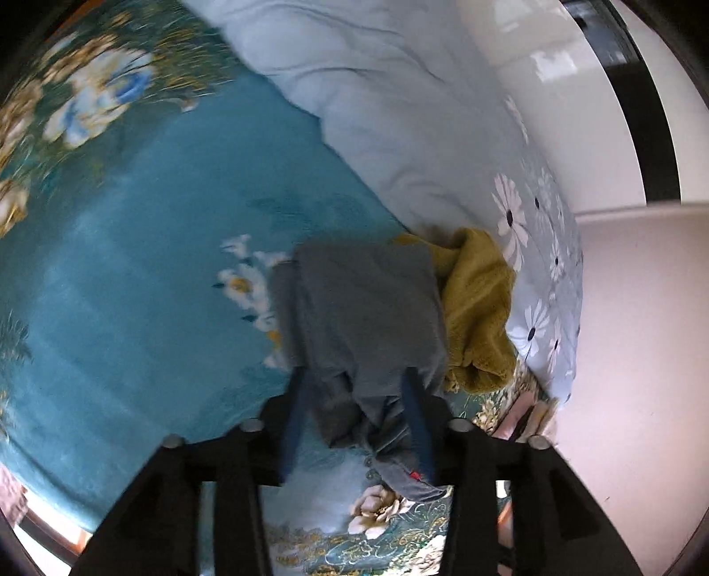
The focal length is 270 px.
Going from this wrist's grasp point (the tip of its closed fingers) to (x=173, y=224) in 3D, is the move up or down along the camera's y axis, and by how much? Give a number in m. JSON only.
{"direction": "up", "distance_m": 0.123}

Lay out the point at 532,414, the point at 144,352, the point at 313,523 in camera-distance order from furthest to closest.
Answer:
1. the point at 532,414
2. the point at 313,523
3. the point at 144,352

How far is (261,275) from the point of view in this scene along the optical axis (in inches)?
12.23

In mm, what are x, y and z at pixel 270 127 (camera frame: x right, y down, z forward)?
(-114, -241, 307)

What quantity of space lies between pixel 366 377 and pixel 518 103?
1353 mm

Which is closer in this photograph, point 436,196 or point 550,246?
point 436,196

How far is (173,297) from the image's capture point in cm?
25.6

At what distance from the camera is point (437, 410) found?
91 mm

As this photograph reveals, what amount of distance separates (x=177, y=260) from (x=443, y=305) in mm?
361

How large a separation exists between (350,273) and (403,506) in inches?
18.54

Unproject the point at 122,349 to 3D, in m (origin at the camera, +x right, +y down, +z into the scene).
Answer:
(-0.256, 0.051, 0.220)

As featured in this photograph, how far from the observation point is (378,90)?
358 millimetres

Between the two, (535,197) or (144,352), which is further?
(535,197)

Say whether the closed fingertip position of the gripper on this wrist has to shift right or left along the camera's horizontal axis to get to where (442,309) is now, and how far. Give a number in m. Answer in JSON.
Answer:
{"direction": "right", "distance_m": 0.123}

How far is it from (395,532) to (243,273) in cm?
58.8

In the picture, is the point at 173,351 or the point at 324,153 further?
the point at 324,153

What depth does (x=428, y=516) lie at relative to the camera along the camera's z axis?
1.553ft

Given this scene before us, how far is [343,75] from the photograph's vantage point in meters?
0.332

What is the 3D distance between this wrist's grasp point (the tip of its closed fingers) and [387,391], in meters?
0.212

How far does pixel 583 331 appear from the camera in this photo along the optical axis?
96.8 centimetres

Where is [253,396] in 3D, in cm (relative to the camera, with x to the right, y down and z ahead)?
(-12.2, 11.4, 30.5)

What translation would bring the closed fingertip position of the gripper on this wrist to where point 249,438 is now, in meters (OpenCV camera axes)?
(-0.032, 0.008, -0.056)

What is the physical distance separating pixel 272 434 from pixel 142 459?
0.310m

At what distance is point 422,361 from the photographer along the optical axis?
0.331m

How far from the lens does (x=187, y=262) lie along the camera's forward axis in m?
0.264

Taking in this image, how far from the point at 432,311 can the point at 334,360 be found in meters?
0.144

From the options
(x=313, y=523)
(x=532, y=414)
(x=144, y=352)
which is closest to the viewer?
(x=144, y=352)
